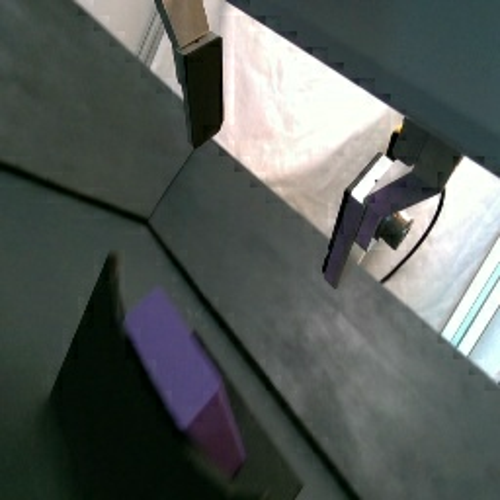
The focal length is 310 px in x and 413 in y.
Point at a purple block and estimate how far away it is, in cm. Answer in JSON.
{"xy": [186, 381], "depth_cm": 12.7}
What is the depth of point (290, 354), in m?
0.365
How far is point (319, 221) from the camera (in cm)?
56.0
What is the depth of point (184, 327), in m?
0.141
